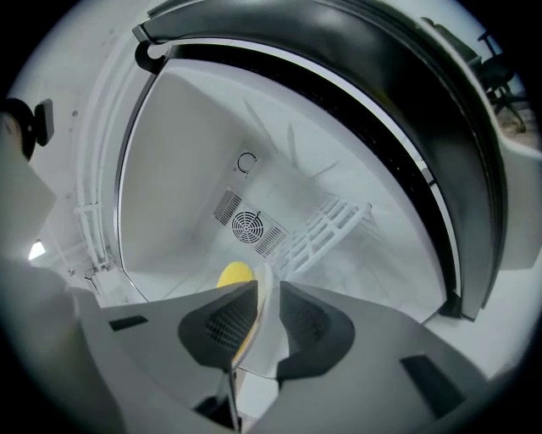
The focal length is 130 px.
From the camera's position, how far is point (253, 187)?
11.23 inches

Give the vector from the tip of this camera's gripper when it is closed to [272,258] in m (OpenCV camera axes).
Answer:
(0.019, 0.054, 0.213)

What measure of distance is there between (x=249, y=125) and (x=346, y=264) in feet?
1.12

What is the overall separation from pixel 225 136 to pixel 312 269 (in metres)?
0.36

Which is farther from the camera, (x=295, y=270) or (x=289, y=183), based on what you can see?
(x=289, y=183)

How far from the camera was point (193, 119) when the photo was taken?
0.13 metres

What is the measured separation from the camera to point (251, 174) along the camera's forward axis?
0.28 metres

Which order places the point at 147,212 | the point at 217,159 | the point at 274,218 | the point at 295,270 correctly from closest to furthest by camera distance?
the point at 295,270 → the point at 147,212 → the point at 217,159 → the point at 274,218

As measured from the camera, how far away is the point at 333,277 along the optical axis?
0.922ft

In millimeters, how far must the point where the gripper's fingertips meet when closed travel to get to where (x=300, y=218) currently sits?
199

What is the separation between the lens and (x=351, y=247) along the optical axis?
268mm

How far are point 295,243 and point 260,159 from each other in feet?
0.62

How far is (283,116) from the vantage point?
7.2 centimetres

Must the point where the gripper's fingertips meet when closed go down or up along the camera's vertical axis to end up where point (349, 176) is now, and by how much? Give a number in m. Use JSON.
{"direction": "up", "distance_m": 0.083}

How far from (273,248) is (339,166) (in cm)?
26.0

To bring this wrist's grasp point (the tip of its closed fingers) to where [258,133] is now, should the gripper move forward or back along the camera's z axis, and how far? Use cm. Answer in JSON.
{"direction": "forward", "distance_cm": 5.4}

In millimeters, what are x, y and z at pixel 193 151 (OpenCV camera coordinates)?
(-120, -107, 178)

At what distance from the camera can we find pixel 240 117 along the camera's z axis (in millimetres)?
132

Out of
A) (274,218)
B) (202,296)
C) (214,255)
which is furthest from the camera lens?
(214,255)

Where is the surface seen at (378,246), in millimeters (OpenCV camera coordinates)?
(218, 57, 203)

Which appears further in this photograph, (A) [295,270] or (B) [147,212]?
(B) [147,212]

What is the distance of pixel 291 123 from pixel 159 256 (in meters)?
0.38

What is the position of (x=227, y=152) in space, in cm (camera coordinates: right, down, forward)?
(-8.5, -13.9, 24.9)

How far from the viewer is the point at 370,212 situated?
103 mm

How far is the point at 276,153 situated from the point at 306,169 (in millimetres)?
82

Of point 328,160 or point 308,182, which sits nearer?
point 328,160

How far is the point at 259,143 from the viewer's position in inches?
9.27
